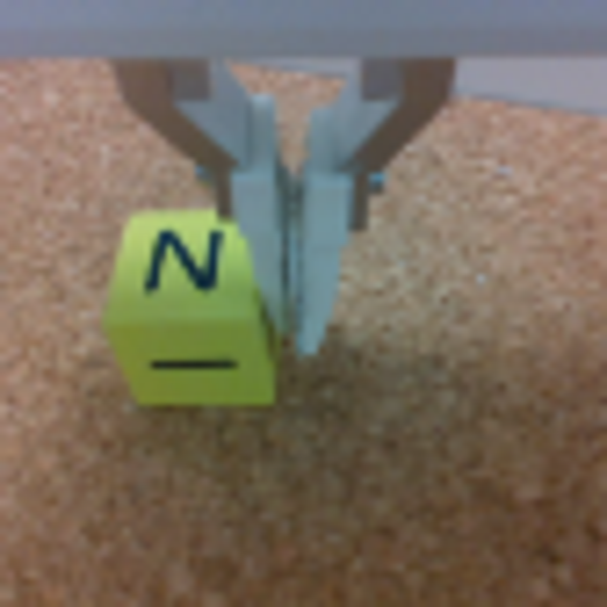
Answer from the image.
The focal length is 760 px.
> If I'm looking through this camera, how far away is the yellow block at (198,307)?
roughly 155 mm
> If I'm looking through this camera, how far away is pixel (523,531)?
roughly 162 mm
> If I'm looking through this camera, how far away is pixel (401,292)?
roughly 208 mm
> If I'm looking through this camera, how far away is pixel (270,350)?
roughly 181 mm
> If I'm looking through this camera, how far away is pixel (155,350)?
roughly 172 mm
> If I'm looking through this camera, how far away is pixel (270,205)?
roughly 140 mm
